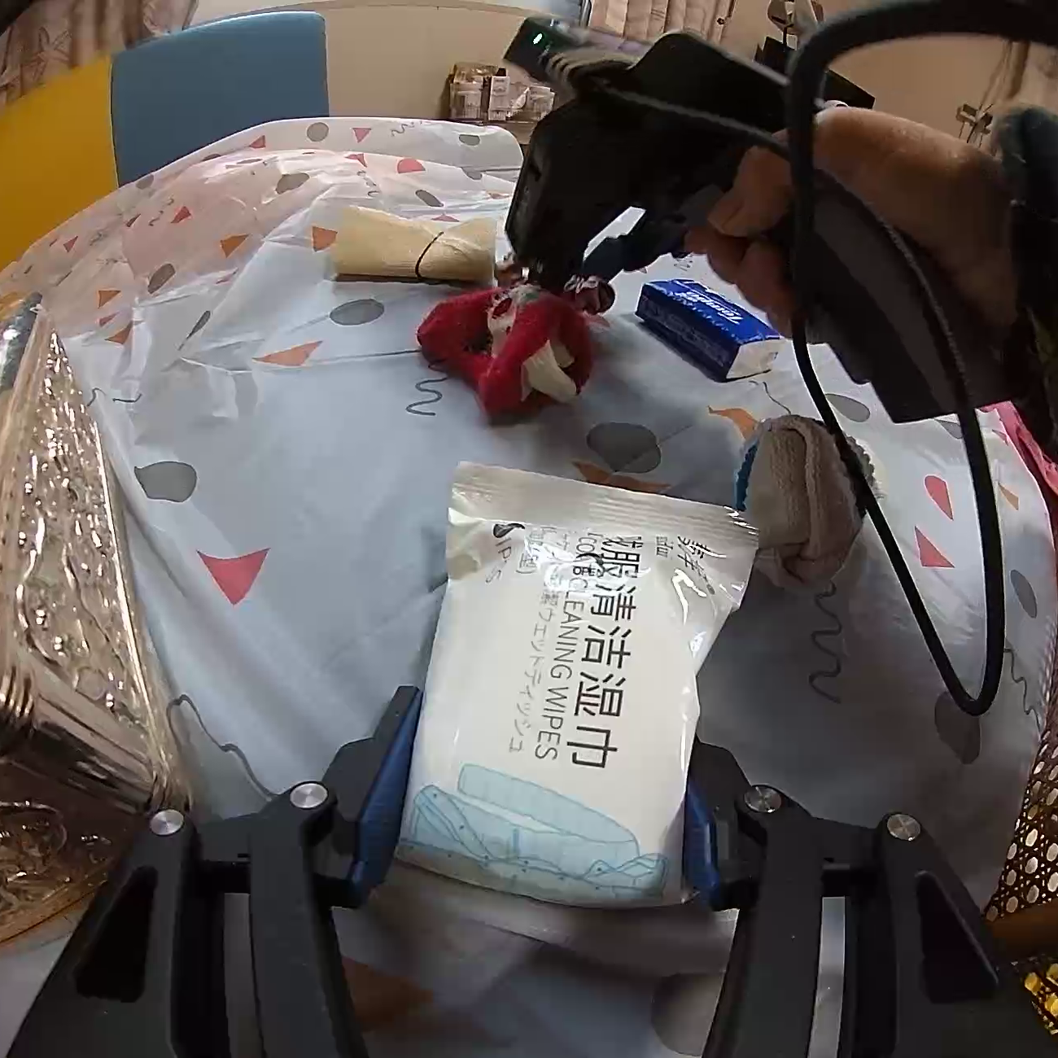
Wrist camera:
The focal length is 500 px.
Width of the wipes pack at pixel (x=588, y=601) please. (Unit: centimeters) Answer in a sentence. The span of the wipes pack at pixel (x=588, y=601) from edge to edge is 5.5 cm.
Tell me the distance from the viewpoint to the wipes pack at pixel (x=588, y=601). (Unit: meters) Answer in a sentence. The camera sees the wipes pack at pixel (x=588, y=601) at a depth of 0.105 m.
